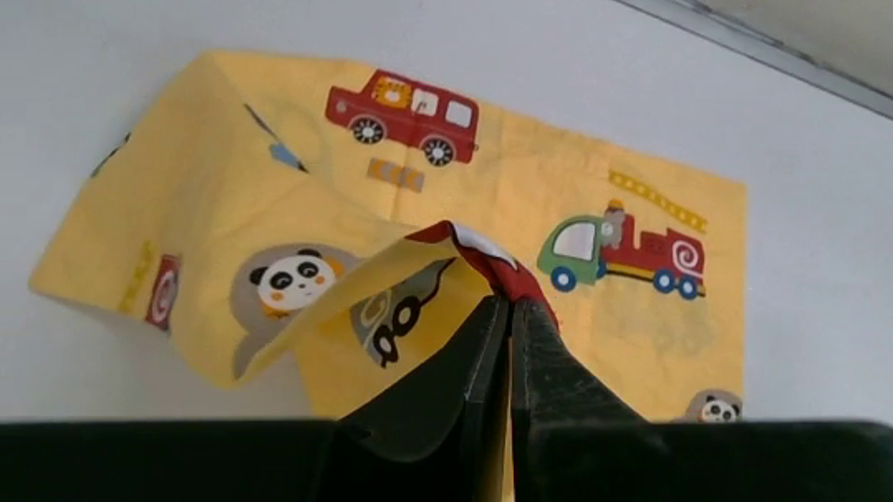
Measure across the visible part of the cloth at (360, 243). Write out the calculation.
Real size ≈ 43.7 cm
Opposite edges: (96, 167), (741, 354)
Size in the image = √((741 - 96)² + (354 - 167)²) = 672 px
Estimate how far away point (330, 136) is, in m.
0.411
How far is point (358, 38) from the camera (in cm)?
43.6
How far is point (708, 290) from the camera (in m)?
0.490
